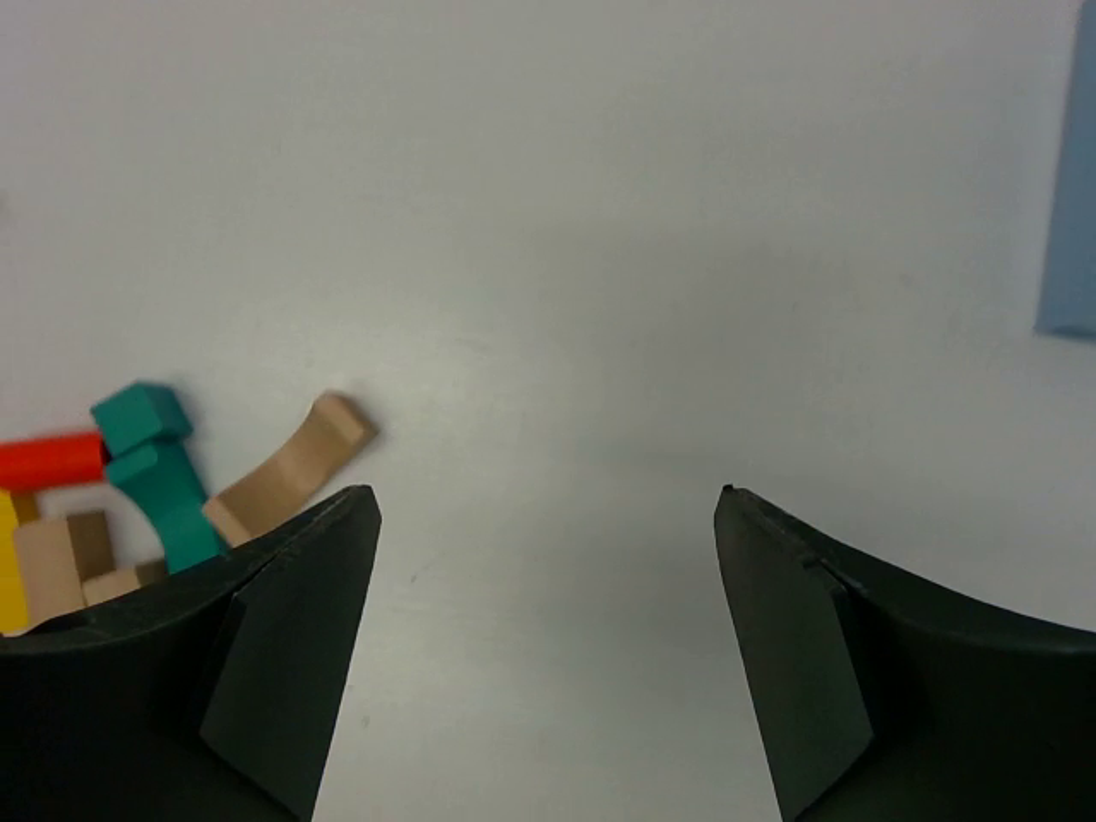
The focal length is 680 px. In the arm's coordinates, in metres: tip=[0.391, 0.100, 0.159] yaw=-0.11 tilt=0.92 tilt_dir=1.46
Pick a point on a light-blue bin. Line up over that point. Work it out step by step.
Light-blue bin: pixel (1071, 189)
Where the gripper would land: (549, 478)
Gap right in the image ≈ 0.236 m
Gap up in the image ≈ 0.128 m
Image right, in the arm's axes = (cos(yaw), sin(yaw)) = (cos(-0.11), sin(-0.11)) = (0.994, -0.110)
Image up, in the arm's axes = (-sin(yaw), cos(yaw)) = (0.110, 0.994)
Move = gap right × image right + gap up × image up = 0.236 × (0.994, -0.110) + 0.128 × (0.110, 0.994) = (0.249, 0.101) m
New position = tip + move = (0.391, 0.100) + (0.249, 0.101) = (0.640, 0.201) m
Distance to move = √(0.249² + 0.101²) = 0.269 m
Lined up already (within 0.02 m)? 0.269 ≥ 0.02, so no
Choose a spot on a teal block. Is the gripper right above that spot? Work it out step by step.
Teal block: pixel (154, 463)
Where the gripper would land: (549, 478)
Gap right in the image ≈ -0.168 m
Gap up in the image ≈ 0.009 m
Image right, in the arm's axes = (cos(yaw), sin(yaw)) = (cos(-0.11), sin(-0.11)) = (0.994, -0.110)
Image up, in the arm's axes = (-sin(yaw), cos(yaw)) = (0.110, 0.994)
Move = gap right × image right + gap up × image up = -0.168 × (0.994, -0.110) + 0.009 × (0.110, 0.994) = (-0.166, 0.027) m
New position = tip + move = (0.391, 0.100) + (-0.166, 0.027) = (0.225, 0.127) m
Distance to move = √((-0.166)² + 0.027²) = 0.168 m
Lined up (within 0.02 m)? 0.168 ≥ 0.02, so no
